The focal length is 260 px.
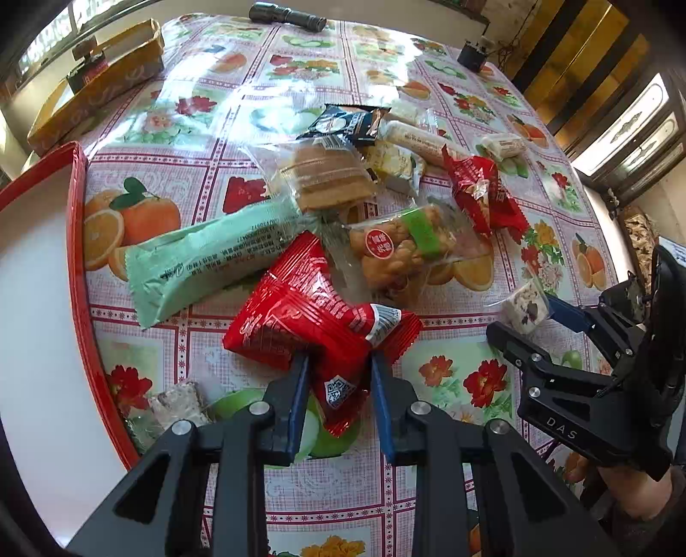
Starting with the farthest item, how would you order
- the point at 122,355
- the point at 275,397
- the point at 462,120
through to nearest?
the point at 462,120 → the point at 122,355 → the point at 275,397

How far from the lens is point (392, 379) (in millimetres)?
97

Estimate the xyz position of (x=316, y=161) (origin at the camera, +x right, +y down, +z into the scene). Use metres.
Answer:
(-0.013, -0.072, 0.136)

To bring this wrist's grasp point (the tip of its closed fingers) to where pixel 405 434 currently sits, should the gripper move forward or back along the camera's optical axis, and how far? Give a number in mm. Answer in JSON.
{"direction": "back", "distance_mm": 60}

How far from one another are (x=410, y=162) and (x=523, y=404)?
186mm

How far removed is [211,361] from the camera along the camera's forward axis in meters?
0.14

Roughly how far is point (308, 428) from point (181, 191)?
0.18 meters

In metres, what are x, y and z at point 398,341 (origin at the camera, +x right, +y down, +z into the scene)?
(0.029, 0.026, 0.128)

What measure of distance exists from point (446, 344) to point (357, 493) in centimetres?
11.3

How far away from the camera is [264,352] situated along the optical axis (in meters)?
0.12

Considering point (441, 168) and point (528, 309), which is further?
point (441, 168)

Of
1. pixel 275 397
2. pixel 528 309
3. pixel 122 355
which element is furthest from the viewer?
pixel 528 309

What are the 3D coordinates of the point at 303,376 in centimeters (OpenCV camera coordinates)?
(-1.4, 3.4, 9.8)

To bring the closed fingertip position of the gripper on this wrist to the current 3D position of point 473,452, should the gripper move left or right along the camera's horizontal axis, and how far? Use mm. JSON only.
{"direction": "right", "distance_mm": 41}

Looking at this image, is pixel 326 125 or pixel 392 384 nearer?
pixel 392 384

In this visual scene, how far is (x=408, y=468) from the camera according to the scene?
0.13 metres

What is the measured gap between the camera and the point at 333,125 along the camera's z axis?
0.18m

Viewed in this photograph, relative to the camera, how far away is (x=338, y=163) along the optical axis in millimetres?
142

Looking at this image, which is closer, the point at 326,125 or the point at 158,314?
the point at 158,314

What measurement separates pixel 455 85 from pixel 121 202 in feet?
1.50

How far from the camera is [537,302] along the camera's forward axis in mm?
159

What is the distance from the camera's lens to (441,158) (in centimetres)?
20.1

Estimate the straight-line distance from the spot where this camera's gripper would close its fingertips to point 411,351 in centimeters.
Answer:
5.3

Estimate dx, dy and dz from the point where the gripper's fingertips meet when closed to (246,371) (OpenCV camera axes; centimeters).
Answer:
(-5.2, 1.1, 0.7)

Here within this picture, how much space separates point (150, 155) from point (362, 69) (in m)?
0.28

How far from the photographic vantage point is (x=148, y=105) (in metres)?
0.15

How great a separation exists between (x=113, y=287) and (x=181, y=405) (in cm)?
8.7
